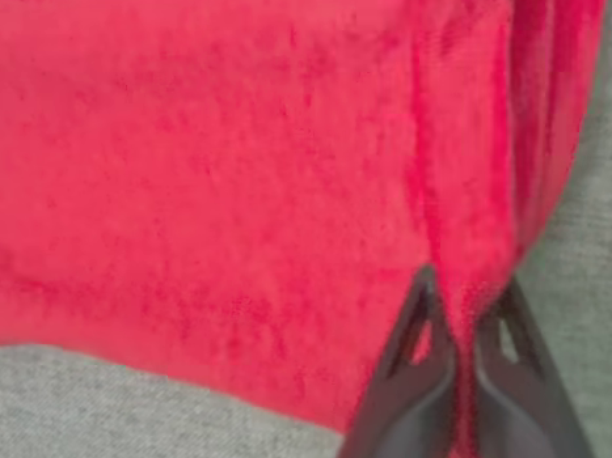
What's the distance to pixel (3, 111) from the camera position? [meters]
0.152 m
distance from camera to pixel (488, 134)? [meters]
0.100 m
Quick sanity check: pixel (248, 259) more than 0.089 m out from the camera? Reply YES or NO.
YES
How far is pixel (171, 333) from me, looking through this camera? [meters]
0.141 m
